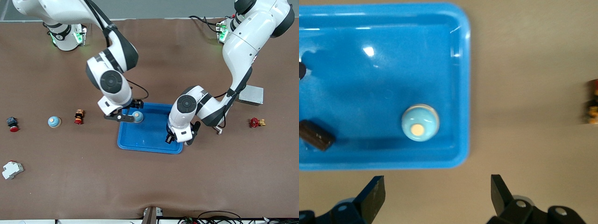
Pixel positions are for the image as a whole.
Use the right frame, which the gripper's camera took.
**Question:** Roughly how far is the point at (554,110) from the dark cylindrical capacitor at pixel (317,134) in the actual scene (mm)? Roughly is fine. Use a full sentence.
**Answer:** The dark cylindrical capacitor at pixel (317,134) lies at a distance from the point at (554,110) of about 421 mm.

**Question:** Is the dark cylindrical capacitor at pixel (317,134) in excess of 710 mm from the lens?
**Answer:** Nope

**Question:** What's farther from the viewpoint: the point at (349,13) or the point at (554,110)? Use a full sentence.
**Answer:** Given the point at (349,13) and the point at (554,110), the farther one from the lens is the point at (554,110).

